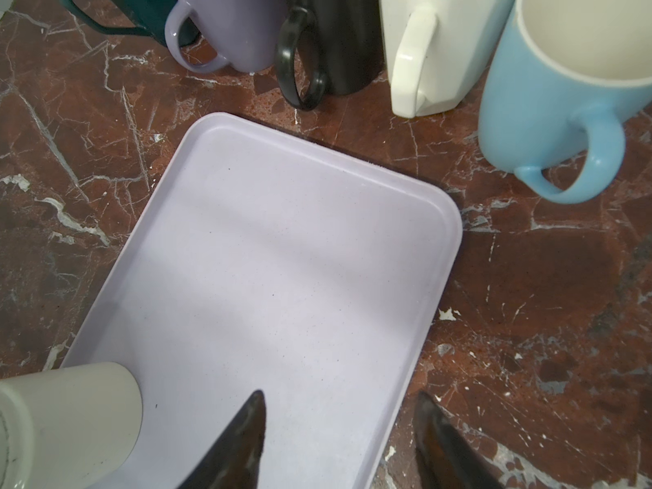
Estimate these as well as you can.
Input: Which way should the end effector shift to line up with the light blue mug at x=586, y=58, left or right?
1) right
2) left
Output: 1
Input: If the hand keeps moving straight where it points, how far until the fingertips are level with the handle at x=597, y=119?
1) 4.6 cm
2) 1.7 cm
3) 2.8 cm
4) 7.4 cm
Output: 4
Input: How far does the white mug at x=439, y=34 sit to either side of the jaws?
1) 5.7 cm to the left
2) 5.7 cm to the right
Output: 2
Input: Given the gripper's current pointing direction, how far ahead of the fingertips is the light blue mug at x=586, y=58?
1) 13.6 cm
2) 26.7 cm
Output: 1
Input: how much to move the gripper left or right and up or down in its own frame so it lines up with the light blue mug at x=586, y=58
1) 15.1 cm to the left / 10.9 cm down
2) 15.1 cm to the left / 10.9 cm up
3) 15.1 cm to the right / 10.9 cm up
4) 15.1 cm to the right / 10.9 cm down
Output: 3
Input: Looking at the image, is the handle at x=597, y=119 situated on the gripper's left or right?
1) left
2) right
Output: 2
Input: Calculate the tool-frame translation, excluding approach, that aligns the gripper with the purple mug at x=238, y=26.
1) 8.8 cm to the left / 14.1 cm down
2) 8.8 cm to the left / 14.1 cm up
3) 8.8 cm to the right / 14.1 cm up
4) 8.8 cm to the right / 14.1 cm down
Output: 2
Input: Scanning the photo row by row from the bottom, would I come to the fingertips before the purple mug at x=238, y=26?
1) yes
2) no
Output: 1
